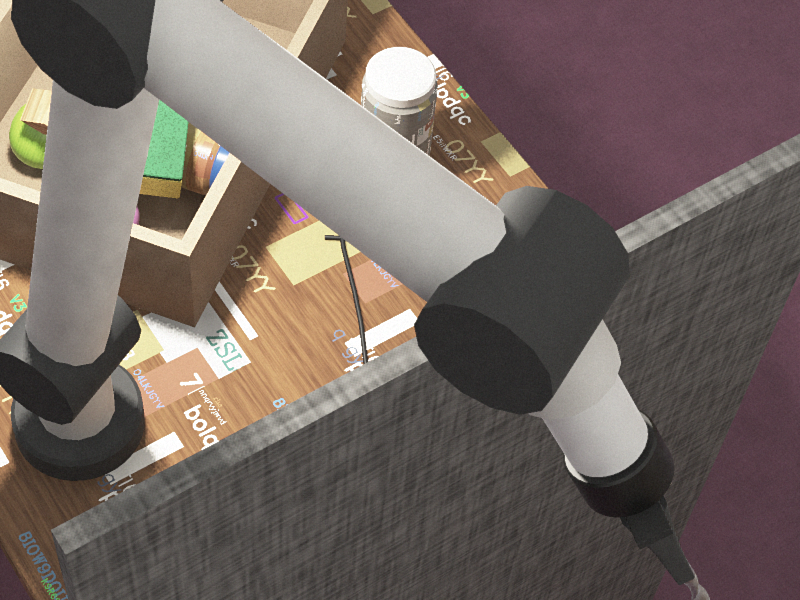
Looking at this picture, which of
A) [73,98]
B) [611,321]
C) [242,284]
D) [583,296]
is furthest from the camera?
[242,284]

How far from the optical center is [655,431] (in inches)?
42.49

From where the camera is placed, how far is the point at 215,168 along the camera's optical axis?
1.677 meters

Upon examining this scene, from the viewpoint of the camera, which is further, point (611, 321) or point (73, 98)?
point (611, 321)

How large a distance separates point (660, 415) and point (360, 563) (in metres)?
0.327

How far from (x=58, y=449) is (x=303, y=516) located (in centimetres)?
37.4

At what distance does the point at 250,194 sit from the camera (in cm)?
168.3

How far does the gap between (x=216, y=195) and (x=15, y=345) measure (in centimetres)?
26.3

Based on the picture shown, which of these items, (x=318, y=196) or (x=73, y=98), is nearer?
(x=318, y=196)

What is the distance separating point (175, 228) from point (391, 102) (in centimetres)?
25.3

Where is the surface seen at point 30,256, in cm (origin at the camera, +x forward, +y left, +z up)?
(164.9, 35.6, 4.2)

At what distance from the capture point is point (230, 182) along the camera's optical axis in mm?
1597

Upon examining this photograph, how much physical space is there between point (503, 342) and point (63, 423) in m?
0.623

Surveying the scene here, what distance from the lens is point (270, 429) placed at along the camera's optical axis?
112.0 cm

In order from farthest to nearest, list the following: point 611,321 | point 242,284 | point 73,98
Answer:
point 242,284 > point 611,321 > point 73,98

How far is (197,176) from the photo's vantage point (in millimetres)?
1682

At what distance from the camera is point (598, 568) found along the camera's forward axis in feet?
5.880

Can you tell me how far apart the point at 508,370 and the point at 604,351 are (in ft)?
0.242

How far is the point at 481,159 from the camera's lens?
1780 millimetres

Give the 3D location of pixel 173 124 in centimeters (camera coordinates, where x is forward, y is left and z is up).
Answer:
(164.4, 21.8, 16.9)

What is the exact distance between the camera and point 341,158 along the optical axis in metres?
0.978

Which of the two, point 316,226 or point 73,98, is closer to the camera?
point 73,98

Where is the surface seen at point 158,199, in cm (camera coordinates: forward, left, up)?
(172.3, 24.3, 10.1)
